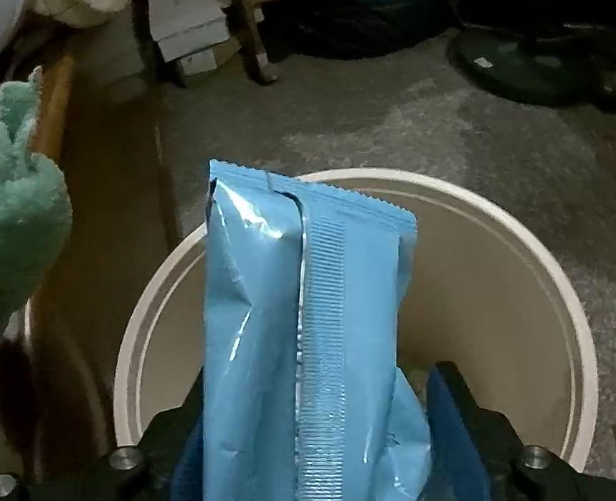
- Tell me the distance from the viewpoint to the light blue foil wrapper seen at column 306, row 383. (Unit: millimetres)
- ~90 millimetres
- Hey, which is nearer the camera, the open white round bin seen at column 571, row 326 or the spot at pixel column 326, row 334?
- The spot at pixel column 326, row 334
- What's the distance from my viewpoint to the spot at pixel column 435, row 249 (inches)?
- ~12.1 inches
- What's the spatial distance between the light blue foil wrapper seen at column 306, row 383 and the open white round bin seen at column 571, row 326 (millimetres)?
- ~185 millimetres
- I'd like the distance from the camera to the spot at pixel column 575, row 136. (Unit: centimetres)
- ~75.7 centimetres
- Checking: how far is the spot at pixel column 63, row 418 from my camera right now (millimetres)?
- ~163 millimetres
